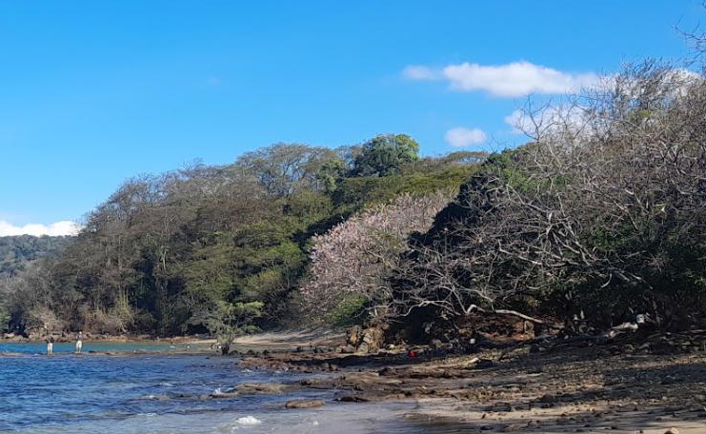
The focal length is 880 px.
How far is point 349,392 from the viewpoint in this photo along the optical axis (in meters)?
19.2

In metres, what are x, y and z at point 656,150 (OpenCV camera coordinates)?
(5.77, -1.24, 17.19)

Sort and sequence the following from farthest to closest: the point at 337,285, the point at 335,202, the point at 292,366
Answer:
the point at 335,202, the point at 337,285, the point at 292,366

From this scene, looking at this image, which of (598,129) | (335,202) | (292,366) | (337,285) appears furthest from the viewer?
(335,202)

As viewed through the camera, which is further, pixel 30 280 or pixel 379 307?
pixel 30 280

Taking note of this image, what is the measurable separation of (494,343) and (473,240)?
11.0 feet

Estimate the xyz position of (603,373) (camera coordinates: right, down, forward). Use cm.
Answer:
(463, 291, 1645)

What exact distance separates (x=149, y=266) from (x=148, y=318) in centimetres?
448

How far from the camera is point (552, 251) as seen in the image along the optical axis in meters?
21.4

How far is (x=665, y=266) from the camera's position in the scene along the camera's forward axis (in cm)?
1891

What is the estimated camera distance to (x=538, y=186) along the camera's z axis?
2116cm

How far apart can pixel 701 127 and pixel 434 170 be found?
185ft

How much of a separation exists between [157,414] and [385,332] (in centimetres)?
1777

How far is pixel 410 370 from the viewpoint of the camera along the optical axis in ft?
72.6

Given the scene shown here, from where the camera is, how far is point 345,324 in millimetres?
40253

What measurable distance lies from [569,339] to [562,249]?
2369 millimetres

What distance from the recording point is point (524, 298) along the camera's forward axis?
89.9ft

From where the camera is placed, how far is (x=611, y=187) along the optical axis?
61.2 ft

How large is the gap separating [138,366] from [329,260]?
1147 cm

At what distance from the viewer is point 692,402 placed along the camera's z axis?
1173 centimetres

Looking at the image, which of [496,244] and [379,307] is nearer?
[496,244]

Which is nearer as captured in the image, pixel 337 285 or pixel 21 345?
pixel 337 285

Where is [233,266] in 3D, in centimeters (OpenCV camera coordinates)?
(-888, 366, 6509)
